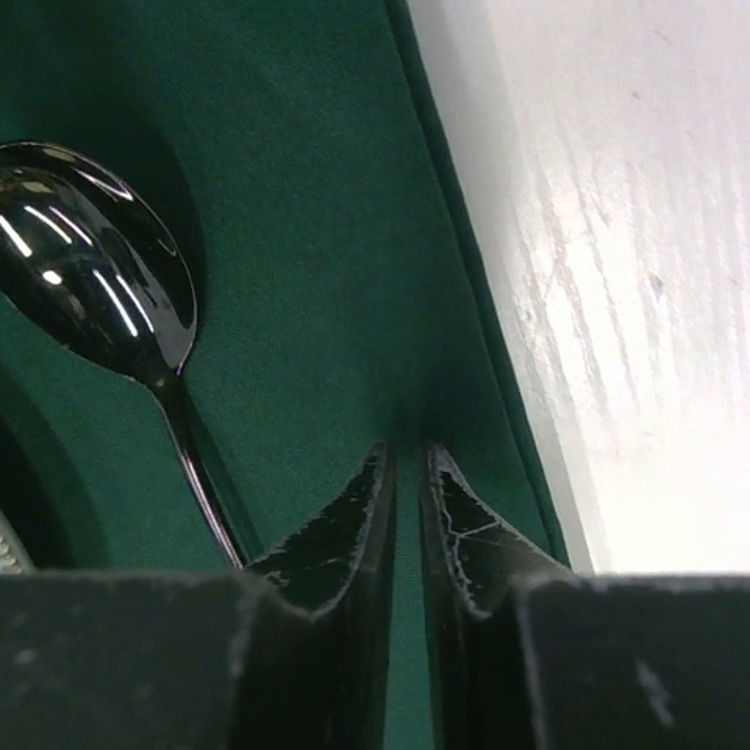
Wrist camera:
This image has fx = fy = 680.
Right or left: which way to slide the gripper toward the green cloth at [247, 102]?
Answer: left
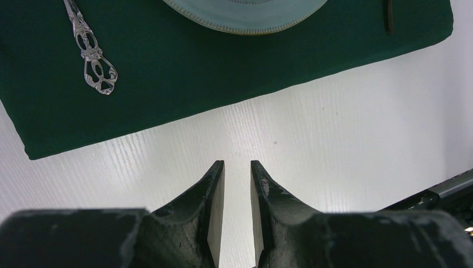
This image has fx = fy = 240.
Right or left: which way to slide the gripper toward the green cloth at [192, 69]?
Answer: left
